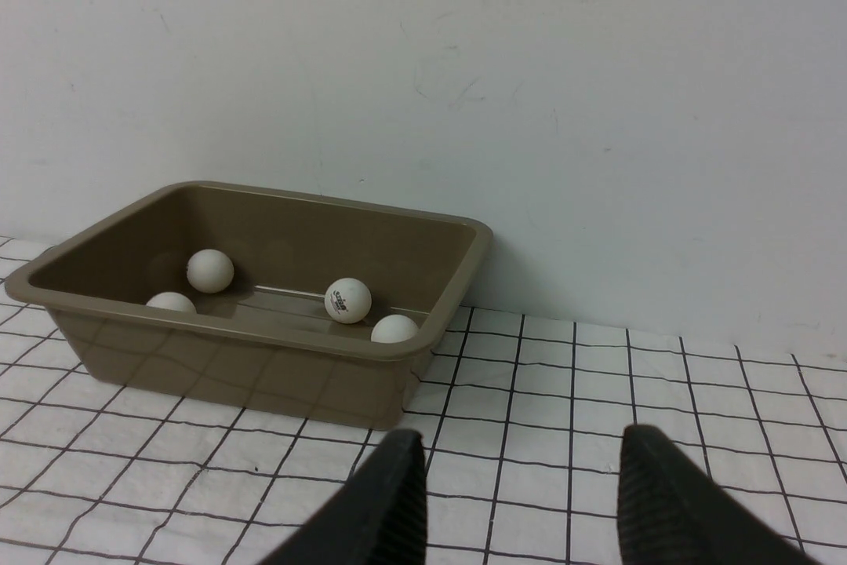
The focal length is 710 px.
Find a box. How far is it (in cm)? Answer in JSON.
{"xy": [244, 333], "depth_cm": 45.9}
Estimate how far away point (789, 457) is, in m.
0.524
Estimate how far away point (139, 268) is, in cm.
61.0
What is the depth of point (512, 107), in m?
0.590
